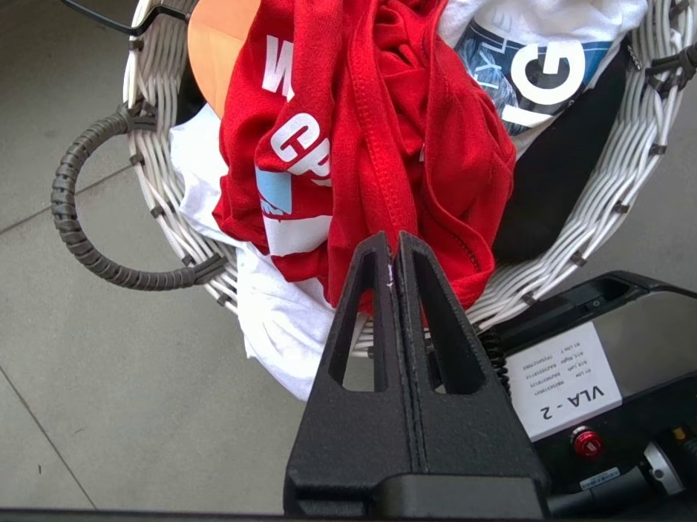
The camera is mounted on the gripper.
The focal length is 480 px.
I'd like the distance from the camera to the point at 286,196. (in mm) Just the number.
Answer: 232
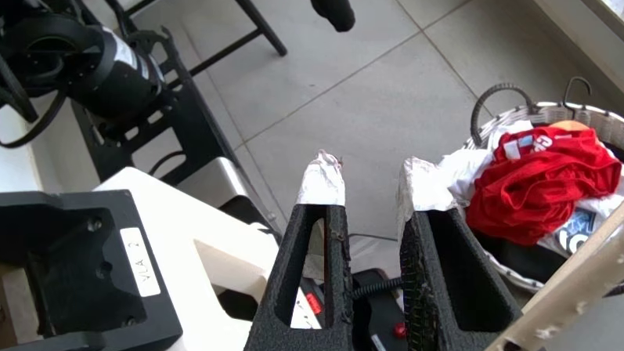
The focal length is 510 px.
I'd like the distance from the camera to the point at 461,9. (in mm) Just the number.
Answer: 1433
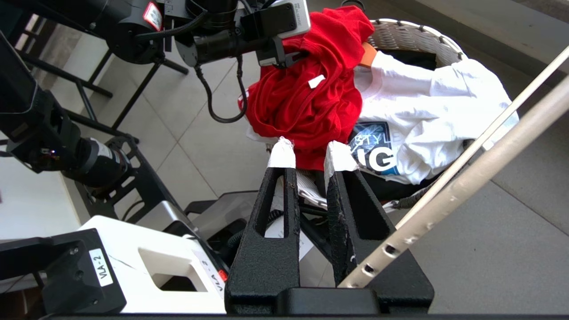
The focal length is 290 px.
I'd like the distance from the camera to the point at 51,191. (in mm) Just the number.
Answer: 1386
